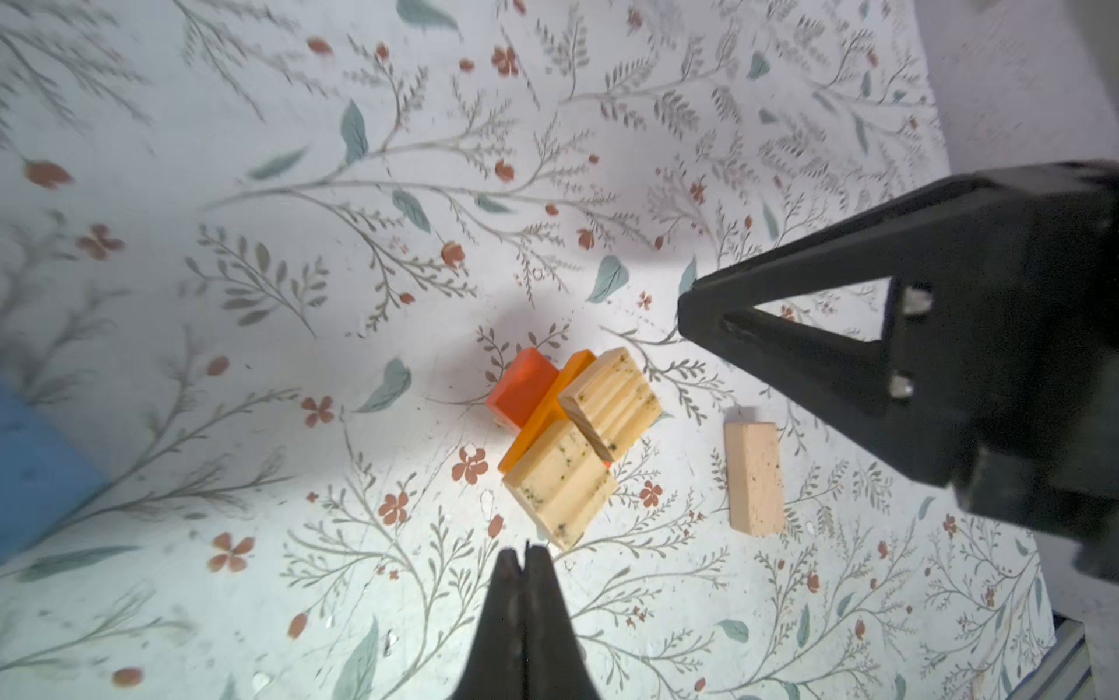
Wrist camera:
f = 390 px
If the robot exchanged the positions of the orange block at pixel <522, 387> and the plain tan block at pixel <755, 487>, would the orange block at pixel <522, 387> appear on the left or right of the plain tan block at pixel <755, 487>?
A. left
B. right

B. right

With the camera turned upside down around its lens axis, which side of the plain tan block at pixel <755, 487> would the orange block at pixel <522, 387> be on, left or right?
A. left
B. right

B. right

